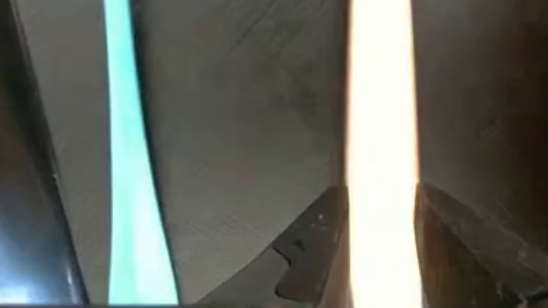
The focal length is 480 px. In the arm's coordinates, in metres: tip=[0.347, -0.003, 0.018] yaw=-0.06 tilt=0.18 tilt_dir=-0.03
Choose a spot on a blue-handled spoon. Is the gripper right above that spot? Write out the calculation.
Blue-handled spoon: at (123, 122)
Where the gripper would land: (370, 196)
Gap right in the picture ≈ -0.059 m
Gap up in the picture ≈ 0.017 m
Picture right, in the arm's axes = (cos(yaw), sin(yaw)) = (cos(-0.06), sin(-0.06)) = (0.998, -0.060)
Picture up, in the arm's axes = (-sin(yaw), cos(yaw)) = (0.060, 0.998)
Move = gap right · picture right + gap up · picture up = -0.059 · (0.998, -0.060) + 0.017 · (0.060, 0.998) = (-0.058, 0.021) m
New position = tip + move = (0.347, -0.003) + (-0.058, 0.021) = (0.289, 0.018) m
Distance to move = √((-0.058)² + 0.021²) = 0.062 m
Lined up (within 0.02 m)? 0.062 ≥ 0.02, so no
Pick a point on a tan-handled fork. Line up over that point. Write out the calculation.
Tan-handled fork: at (381, 78)
Where the gripper would land: (370, 196)
Gap right in the picture ≈ 0.003 m
Gap up in the picture ≈ 0.028 m
Picture right, in the arm's axes = (cos(yaw), sin(yaw)) = (cos(-0.06), sin(-0.06)) = (0.998, -0.060)
Picture up, in the arm's axes = (-sin(yaw), cos(yaw)) = (0.060, 0.998)
Move = gap right · picture right + gap up · picture up = 0.003 · (0.998, -0.060) + 0.028 · (0.060, 0.998) = (0.005, 0.028) m
New position = tip + move = (0.347, -0.003) + (0.005, 0.028) = (0.352, 0.025) m
Distance to move = √(0.005² + 0.028²) = 0.028 m
Lined up to begin with (within 0.02 m)? 0.028 ≥ 0.02, so no
